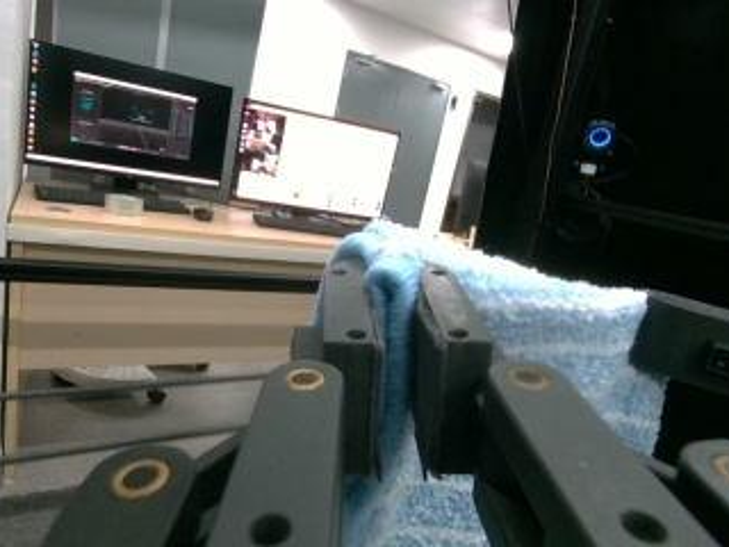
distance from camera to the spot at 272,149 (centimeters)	175
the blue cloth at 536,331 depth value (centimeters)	14
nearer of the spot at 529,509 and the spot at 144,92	spot at 529,509
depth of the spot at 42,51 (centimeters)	137
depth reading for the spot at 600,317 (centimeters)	16
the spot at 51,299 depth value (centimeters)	123
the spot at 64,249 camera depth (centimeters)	118
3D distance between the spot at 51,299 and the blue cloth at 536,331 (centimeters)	139
